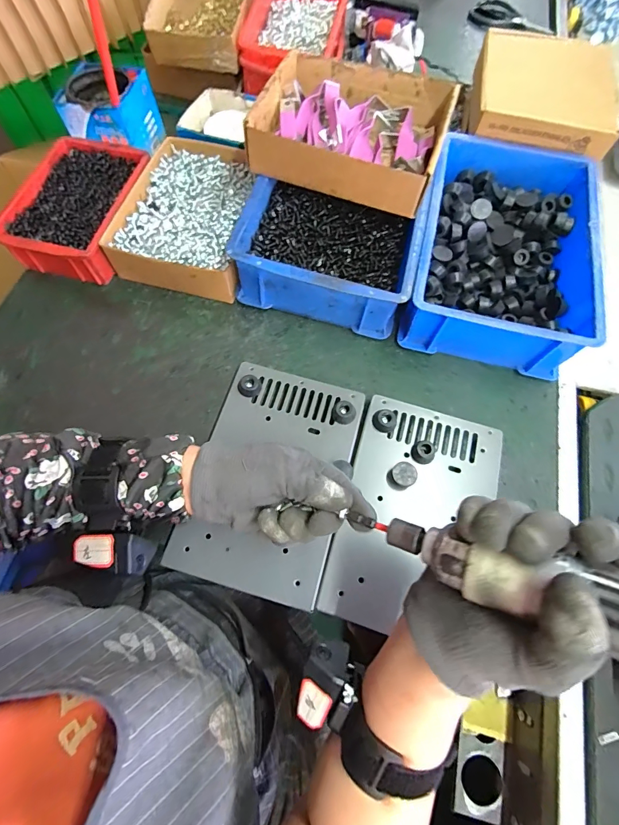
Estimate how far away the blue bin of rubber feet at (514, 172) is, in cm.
48.6
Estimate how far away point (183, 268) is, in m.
0.489
